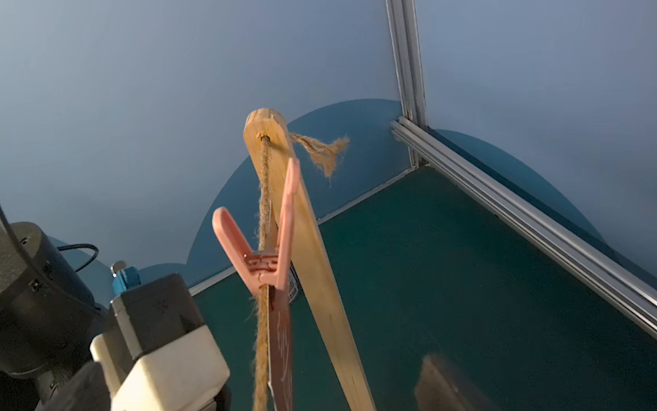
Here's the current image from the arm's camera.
The direct distance between the surface at (654, 384) and the surface at (146, 23) works out to 0.768 meters.
The direct distance between the surface at (615, 165) and the surface at (234, 196) works out to 0.551 meters.
The direct distance between the surface at (14, 397) and the surface at (636, 403) works out to 0.623 meters.
Seen from the camera, the surface at (615, 165) lies at a depth of 0.502 meters.
The depth of the surface at (146, 23) is 0.507 meters.
The distance from the camera to the surface at (234, 196) is 0.726 meters.
